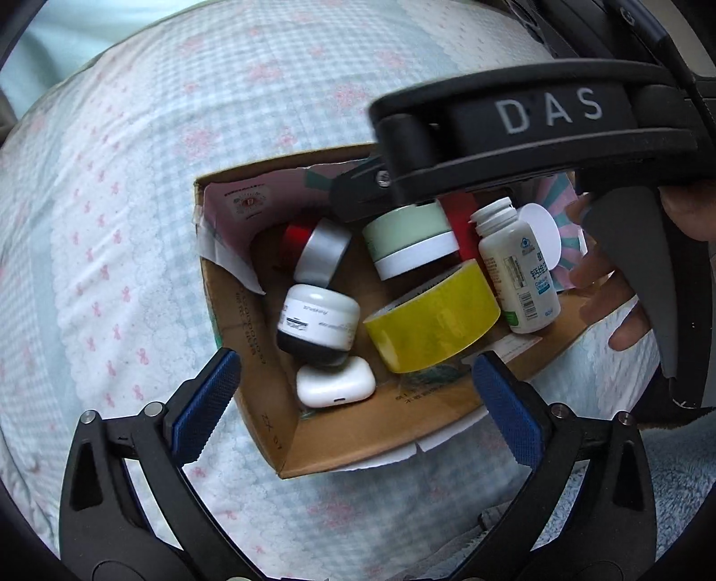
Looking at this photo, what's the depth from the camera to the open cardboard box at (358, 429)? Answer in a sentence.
The distance between the lens and the open cardboard box at (358, 429) is 15.3 cm.
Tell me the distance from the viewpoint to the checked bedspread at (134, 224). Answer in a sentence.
From where the picture was taken, the checked bedspread at (134, 224) is about 20.2 cm away.
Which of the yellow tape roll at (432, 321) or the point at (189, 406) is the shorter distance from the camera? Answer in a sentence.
Comparing the yellow tape roll at (432, 321) with the point at (189, 406), the nearer to the camera is the point at (189, 406).
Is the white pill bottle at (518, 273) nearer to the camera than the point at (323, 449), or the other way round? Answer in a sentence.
Of the point at (323, 449) and the white pill bottle at (518, 273), the lower depth value goes to the point at (323, 449).
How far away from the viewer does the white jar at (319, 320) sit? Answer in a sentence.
Along the camera's viewing axis, the white jar at (319, 320) is 17.2 cm out.
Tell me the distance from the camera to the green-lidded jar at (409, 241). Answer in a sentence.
The range from the camera to the green-lidded jar at (409, 241) is 18.2 cm.
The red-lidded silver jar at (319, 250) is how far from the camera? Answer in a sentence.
Relative to the camera, the red-lidded silver jar at (319, 250) sits at a depth of 18.1 cm.
